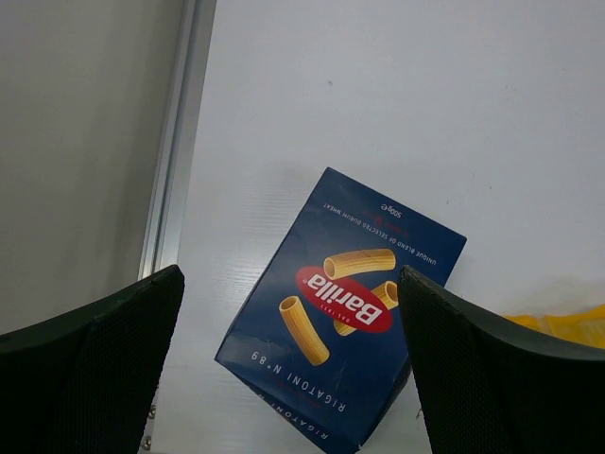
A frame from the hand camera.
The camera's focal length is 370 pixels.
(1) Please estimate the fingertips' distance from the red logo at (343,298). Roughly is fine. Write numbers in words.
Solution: One hundred sixty-seven millimetres
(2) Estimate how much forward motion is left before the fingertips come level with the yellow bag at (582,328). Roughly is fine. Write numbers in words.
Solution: Fifty-eight millimetres
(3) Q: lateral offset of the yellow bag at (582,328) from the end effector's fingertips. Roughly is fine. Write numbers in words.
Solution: Right two hundred fifty-one millimetres
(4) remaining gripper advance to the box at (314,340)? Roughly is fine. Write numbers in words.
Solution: Forty-one millimetres
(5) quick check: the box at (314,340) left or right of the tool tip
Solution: Right
